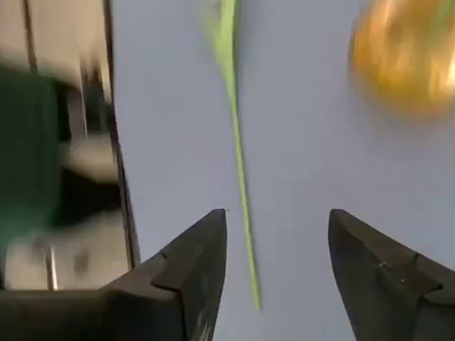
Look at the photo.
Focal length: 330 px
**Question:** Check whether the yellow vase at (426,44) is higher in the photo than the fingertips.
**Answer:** Yes.

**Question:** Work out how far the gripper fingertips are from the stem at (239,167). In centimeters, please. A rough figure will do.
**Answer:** Approx. 20 cm.

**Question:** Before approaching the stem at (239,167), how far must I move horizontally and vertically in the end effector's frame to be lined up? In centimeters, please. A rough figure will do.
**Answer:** Left by 2 cm, then down by 5 cm.

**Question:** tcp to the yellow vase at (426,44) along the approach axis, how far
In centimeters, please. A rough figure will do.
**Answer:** Approx. 6 cm.

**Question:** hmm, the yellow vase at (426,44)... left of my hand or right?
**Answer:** Right.

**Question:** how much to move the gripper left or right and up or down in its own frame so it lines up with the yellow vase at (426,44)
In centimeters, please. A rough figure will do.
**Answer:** Right by 7 cm, then up by 6 cm.

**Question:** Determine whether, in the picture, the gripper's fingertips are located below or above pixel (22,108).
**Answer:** Below.

